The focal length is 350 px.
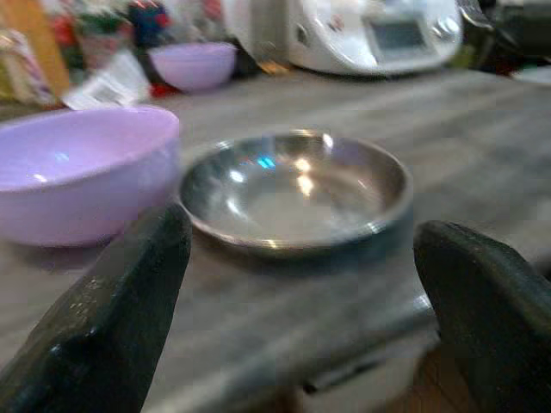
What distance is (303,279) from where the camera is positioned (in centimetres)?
19.5

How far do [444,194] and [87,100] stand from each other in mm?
490

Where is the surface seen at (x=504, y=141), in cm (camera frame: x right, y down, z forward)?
(22.6, -6.5, 34.7)

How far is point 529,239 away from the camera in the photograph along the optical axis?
0.22m

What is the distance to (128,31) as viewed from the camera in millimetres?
562

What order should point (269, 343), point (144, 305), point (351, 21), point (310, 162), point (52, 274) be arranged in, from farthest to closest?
1. point (351, 21)
2. point (310, 162)
3. point (52, 274)
4. point (269, 343)
5. point (144, 305)

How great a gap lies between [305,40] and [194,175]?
18.05 inches

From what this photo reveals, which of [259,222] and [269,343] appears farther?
[259,222]

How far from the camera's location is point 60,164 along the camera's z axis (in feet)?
0.87

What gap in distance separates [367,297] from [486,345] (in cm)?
11.5

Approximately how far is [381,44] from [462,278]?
22.61 inches

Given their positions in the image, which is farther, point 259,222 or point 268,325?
point 259,222

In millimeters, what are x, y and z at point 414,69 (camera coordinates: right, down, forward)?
(228, -227, 577)

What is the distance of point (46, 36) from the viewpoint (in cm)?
46.6

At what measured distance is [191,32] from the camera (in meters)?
0.66

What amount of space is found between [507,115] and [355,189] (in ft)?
0.91

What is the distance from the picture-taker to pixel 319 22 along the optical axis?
547 millimetres

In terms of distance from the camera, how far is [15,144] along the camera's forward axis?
24.8 centimetres

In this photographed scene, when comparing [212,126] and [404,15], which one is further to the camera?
[404,15]

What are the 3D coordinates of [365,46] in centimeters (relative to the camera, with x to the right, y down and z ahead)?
(14.1, -25.6, 55.6)

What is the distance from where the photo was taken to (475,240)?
0.08 m

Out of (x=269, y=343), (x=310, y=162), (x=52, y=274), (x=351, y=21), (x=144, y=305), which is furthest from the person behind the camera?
(x=351, y=21)

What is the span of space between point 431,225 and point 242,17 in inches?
26.91
